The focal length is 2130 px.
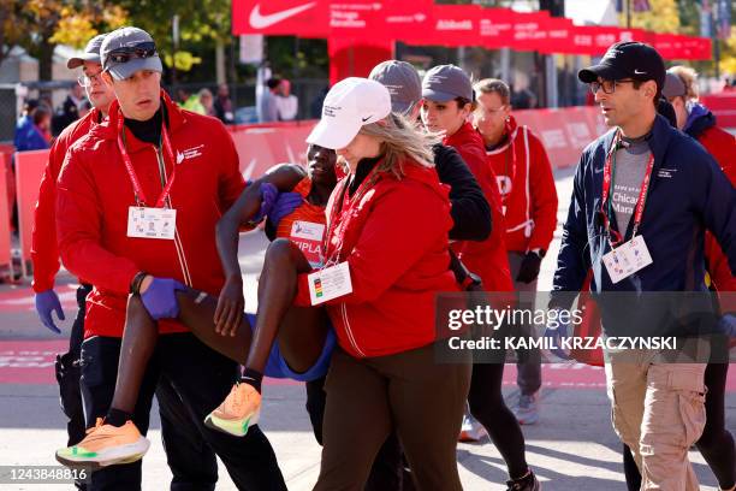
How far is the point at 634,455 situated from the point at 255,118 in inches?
1707

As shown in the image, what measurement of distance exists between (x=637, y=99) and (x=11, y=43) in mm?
42326

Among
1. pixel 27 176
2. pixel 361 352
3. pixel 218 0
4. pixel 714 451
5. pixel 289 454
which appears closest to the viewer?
pixel 361 352

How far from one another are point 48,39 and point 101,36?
4361 cm

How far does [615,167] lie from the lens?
773 centimetres

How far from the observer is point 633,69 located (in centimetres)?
766

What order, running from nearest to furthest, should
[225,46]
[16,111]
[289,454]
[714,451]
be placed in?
[714,451] < [289,454] < [16,111] < [225,46]

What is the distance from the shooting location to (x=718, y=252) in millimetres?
7927

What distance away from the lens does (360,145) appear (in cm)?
698

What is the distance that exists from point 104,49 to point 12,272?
14.2 metres

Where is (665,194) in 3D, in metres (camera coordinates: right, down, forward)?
(1.05, -0.18, 7.48)

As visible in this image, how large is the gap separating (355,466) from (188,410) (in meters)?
1.61

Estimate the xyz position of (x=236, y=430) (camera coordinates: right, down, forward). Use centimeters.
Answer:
(-44, 61, 705)

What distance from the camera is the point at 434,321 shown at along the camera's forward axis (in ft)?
22.8

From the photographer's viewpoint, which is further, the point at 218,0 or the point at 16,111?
the point at 218,0

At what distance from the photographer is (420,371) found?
689 cm

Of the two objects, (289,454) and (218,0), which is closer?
(289,454)

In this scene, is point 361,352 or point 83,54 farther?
point 83,54

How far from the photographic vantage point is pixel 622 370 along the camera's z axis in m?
7.71

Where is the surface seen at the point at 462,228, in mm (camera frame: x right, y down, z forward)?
(350, -65, 7903)

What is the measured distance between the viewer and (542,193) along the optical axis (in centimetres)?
1176

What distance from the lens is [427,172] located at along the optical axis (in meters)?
6.97

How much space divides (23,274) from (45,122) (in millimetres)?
4828
